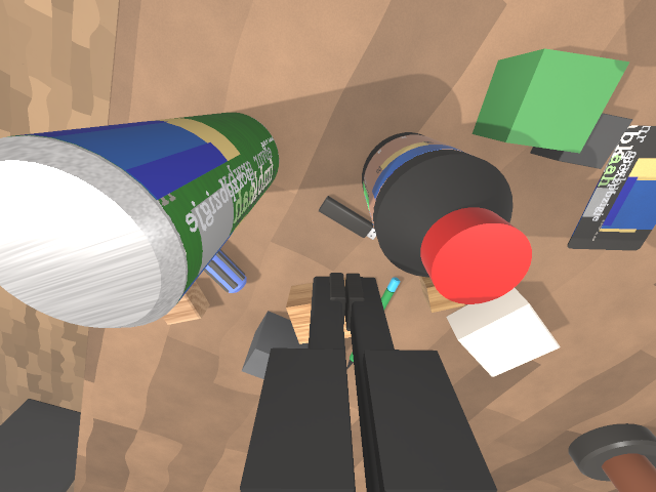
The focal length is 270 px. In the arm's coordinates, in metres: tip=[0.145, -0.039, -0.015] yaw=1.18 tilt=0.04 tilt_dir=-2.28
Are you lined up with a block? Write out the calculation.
Block: pixel (547, 98)
Going straight down, the gripper lands at: (341, 225)
Gap right in the image: about 0.093 m
Gap up in the image: about 0.084 m
Image right, in the arm's axes = (cos(yaw), sin(yaw)) = (cos(1.18), sin(1.18)) = (0.381, 0.925)
Image up, in the arm's axes = (-sin(yaw), cos(yaw)) = (-0.925, 0.381)
Move = gap right * image right + gap up * image up = 0.093 * (0.381, 0.925) + 0.084 * (-0.925, 0.381) = (-0.042, 0.118) m
Goal = tip + move = (0.145, -0.039) + (-0.042, 0.118) = (0.103, 0.079) m
Distance to move = sqrt((-0.042)^2 + 0.118^2) = 0.125 m
Lined up (within 0.02 m)? 0.125 >= 0.02, so no
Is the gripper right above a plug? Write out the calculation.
Plug: pixel (347, 217)
Going straight down, the gripper lands at: (341, 225)
Gap right in the image: about 0.005 m
Gap up in the image: about 0.007 m
Image right, in the arm's axes = (cos(yaw), sin(yaw)) = (cos(1.18), sin(1.18)) = (0.381, 0.925)
Image up, in the arm's axes = (-sin(yaw), cos(yaw)) = (-0.925, 0.381)
Move = gap right * image right + gap up * image up = 0.005 * (0.381, 0.925) + 0.007 * (-0.925, 0.381) = (-0.005, 0.007) m
Goal = tip + move = (0.145, -0.039) + (-0.005, 0.007) = (0.140, -0.032) m
Distance to move = sqrt((-0.005)^2 + 0.007^2) = 0.009 m
Lined up (within 0.02 m)? 0.009 < 0.02, so yes
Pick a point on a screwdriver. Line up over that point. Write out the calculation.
Screwdriver: pixel (226, 273)
Going straight down, the gripper lands at: (341, 225)
Gap right in the image: about -0.086 m
Gap up in the image: about -0.038 m
Image right, in the arm's axes = (cos(yaw), sin(yaw)) = (cos(1.18), sin(1.18)) = (0.381, 0.925)
Image up, in the arm's axes = (-sin(yaw), cos(yaw)) = (-0.925, 0.381)
Move = gap right * image right + gap up * image up = -0.086 * (0.381, 0.925) + (-0.038) * (-0.925, 0.381) = (0.002, -0.094) m
Goal = tip + move = (0.145, -0.039) + (0.002, -0.094) = (0.147, -0.133) m
Distance to move = sqrt(0.002^2 + (-0.094)^2) = 0.094 m
Lined up already (within 0.02 m)? 0.094 >= 0.02, so no
